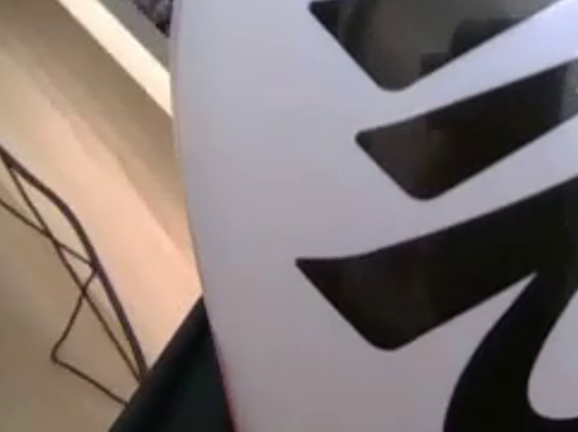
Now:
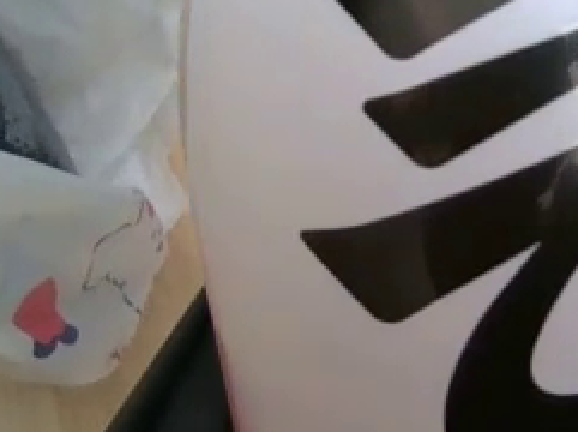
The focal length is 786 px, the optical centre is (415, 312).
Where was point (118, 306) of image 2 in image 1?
out of view
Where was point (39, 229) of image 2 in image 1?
out of view
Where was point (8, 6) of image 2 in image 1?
out of view
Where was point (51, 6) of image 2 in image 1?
out of view
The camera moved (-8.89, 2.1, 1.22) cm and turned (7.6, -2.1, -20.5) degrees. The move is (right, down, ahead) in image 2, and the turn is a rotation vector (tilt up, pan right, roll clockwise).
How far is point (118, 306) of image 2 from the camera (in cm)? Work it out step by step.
Match in image 1: out of view, so can't triangulate
Depth by eye ≈ 29.0 cm
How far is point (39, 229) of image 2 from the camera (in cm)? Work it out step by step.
Match in image 1: out of view, so can't triangulate
Depth by eye ≈ 21.3 cm
